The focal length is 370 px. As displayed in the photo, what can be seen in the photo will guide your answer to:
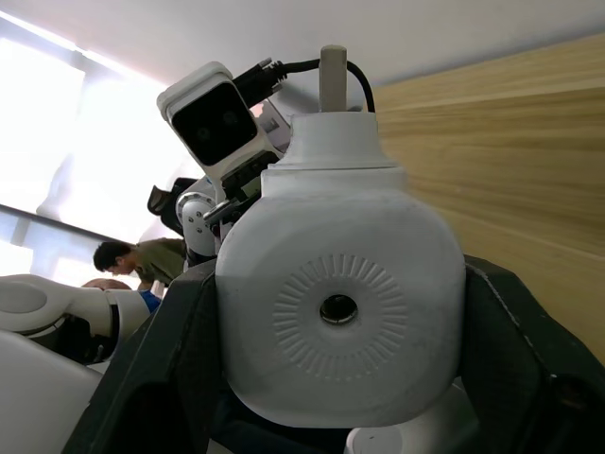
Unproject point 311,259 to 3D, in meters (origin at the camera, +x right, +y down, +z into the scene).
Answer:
(0.002, 0.007, 0.080)

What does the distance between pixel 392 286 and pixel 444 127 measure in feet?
1.613

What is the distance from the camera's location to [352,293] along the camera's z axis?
81mm

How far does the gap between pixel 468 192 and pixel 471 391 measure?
40.1cm

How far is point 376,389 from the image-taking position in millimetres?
84

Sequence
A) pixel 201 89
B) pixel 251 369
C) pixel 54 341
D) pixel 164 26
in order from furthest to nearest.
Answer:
1. pixel 164 26
2. pixel 54 341
3. pixel 201 89
4. pixel 251 369

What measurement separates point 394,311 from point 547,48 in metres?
0.461

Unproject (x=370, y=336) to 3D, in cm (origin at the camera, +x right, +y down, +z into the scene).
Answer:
(1.5, 2.5, 8.2)

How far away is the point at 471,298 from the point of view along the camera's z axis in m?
0.082

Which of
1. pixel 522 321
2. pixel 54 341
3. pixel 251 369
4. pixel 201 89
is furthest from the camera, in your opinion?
pixel 54 341

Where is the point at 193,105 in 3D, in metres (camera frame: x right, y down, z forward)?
(-0.060, -0.067, 0.205)

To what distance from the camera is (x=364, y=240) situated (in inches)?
3.12

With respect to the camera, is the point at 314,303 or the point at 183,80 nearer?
the point at 314,303

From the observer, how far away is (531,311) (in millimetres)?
66

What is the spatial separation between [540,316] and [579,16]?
408 mm

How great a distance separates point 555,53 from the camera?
393mm

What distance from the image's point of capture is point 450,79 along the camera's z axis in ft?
1.761

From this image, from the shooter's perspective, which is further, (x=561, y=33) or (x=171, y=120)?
(x=561, y=33)

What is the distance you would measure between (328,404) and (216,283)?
38mm

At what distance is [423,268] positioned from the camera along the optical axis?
0.079m

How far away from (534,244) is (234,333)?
353 mm

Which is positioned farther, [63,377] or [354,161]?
[63,377]

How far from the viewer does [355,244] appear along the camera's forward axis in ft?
0.261
